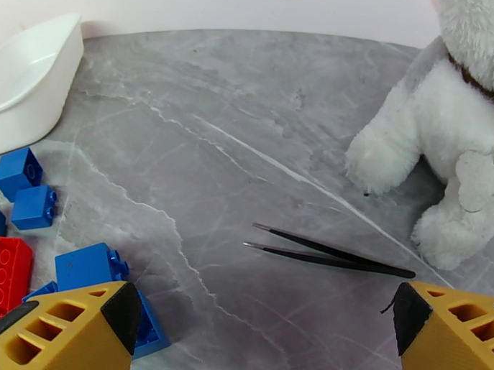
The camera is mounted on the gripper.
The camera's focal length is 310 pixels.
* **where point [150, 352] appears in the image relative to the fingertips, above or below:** below
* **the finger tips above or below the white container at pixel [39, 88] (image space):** below
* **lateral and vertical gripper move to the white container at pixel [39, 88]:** left 21.3 centimetres, up 3.8 centimetres
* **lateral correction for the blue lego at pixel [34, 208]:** left
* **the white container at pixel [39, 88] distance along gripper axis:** 16.5 centimetres
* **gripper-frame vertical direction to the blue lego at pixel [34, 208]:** down
